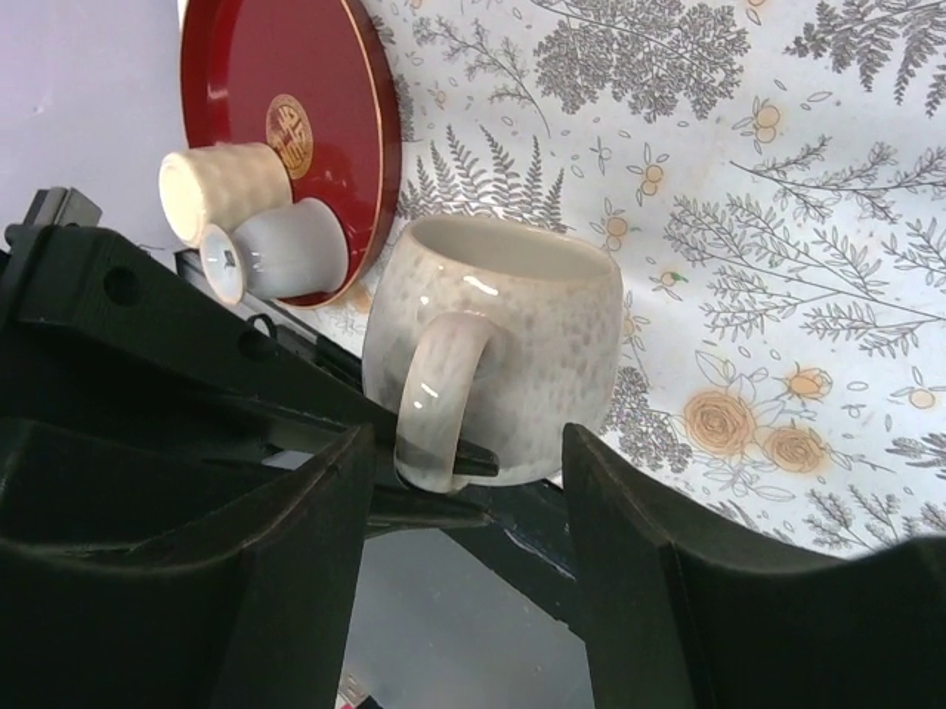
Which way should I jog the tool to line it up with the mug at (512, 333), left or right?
Right.
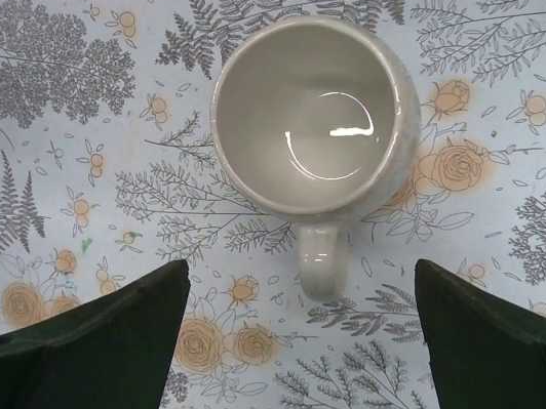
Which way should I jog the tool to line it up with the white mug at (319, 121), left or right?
Right.
